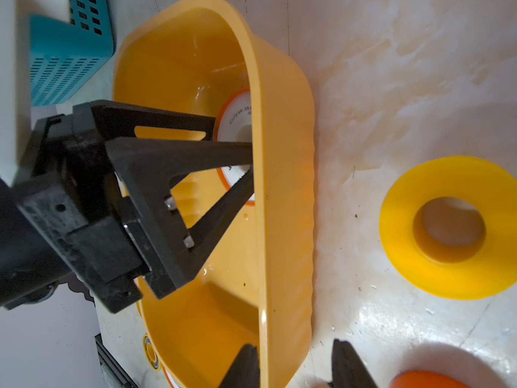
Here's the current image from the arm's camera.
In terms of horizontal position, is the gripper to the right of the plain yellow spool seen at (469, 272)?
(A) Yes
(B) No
B
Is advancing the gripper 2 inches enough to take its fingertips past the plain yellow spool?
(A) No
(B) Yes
B
